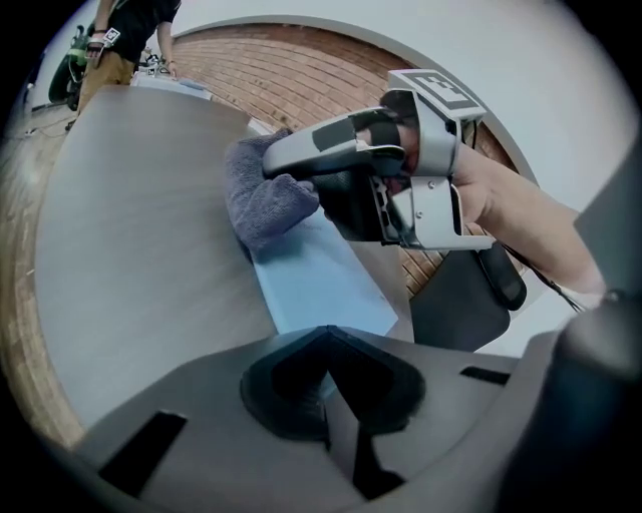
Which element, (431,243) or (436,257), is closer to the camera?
(431,243)

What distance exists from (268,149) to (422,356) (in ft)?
0.57

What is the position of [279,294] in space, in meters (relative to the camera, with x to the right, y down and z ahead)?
(-0.035, 0.032, 0.114)

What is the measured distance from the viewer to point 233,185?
117 millimetres

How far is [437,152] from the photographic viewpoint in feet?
0.28

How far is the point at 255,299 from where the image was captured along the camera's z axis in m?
0.11

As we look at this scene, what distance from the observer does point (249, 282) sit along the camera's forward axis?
4.41 inches

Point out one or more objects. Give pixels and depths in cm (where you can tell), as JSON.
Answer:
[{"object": "notebook", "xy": [318, 281], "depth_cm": 15.1}, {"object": "cloth", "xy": [260, 196], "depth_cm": 11.2}, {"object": "black chair", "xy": [470, 301]}]

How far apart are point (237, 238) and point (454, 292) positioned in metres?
0.70

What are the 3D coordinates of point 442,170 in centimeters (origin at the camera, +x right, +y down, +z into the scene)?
(9.4, -6.6, 9.3)

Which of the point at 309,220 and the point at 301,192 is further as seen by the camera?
the point at 309,220

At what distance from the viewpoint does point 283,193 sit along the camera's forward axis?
108 mm

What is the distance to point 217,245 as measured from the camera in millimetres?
112

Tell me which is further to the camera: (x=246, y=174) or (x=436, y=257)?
(x=436, y=257)

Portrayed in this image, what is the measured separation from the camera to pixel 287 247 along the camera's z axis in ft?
0.51

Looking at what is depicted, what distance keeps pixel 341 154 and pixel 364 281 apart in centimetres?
15.4

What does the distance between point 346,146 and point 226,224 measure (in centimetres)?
12.7

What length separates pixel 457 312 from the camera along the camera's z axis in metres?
0.43
